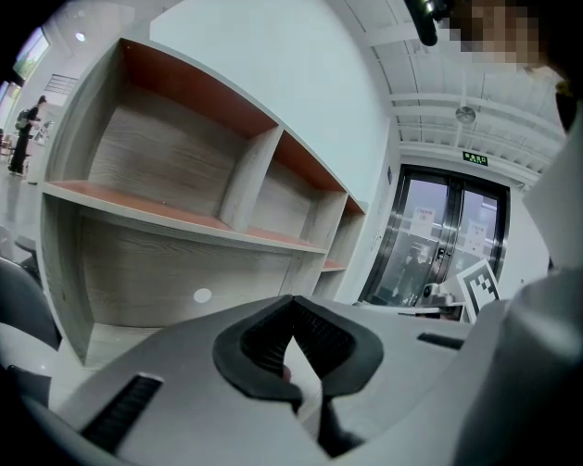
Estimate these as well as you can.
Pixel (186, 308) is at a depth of 12.3 inches.
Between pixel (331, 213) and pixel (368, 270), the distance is 72.8 inches.
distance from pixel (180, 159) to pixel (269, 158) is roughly 7.5 inches
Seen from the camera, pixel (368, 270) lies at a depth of 74.1 inches.
